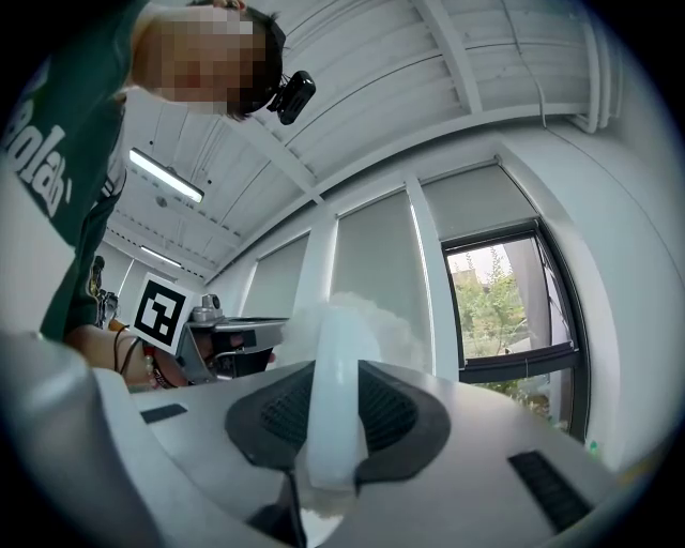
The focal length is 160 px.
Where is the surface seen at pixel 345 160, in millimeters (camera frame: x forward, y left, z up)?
(1340, -24, 1140)

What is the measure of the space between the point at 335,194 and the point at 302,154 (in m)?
0.516

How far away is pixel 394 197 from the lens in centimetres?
129.4

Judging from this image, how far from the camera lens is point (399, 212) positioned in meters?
1.198

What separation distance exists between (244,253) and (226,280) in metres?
0.859

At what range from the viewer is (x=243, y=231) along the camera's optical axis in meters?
2.360

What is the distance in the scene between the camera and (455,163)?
959mm

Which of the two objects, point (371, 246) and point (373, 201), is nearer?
point (371, 246)

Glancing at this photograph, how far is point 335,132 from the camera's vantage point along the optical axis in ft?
3.694

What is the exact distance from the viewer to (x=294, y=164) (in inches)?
52.88

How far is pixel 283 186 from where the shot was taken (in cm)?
166.0

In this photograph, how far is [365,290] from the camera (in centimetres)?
111.3

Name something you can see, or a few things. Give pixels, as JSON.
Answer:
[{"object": "white handle", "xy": [334, 412]}]

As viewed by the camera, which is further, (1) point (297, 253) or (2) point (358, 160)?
(1) point (297, 253)

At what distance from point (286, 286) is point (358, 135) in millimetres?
1633

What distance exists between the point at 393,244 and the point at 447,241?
1.211 feet

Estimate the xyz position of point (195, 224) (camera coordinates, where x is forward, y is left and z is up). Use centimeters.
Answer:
(195.1, 230.6, 87.0)

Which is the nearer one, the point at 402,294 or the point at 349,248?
the point at 402,294
